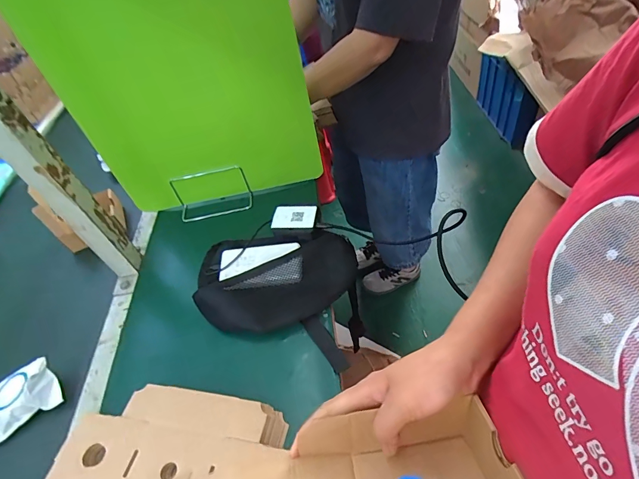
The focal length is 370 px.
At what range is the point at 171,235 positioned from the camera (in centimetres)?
81.8

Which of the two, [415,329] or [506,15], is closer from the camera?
[415,329]

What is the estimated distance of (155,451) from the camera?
0.49 meters

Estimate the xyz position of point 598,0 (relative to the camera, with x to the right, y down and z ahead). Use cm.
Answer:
(88.6, -75.8, 111.7)

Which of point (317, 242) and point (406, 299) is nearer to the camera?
point (317, 242)

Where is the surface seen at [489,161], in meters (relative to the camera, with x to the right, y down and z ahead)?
(0.891, -0.408, 1.881)

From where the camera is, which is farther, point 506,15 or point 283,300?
point 506,15

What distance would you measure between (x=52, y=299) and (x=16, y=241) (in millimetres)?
192

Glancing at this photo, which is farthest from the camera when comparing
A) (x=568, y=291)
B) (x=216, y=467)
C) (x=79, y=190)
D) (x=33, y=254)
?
(x=33, y=254)

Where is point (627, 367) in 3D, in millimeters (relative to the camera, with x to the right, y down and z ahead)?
(147, 61, 168)

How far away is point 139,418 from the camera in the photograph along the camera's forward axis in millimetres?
521

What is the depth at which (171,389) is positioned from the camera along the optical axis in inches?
21.12

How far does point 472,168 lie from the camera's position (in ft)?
6.16

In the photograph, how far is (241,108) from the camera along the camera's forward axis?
565mm

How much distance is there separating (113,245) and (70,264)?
592 millimetres

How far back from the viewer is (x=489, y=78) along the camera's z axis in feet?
6.20

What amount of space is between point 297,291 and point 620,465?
0.46 m

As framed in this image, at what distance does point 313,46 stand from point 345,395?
0.94 m

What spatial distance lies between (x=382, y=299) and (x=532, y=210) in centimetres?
111.5

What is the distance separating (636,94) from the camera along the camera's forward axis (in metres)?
0.21

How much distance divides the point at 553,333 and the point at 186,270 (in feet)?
2.30

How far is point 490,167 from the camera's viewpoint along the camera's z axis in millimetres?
1865

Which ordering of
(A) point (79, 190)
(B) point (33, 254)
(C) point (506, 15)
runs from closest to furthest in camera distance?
(A) point (79, 190)
(B) point (33, 254)
(C) point (506, 15)
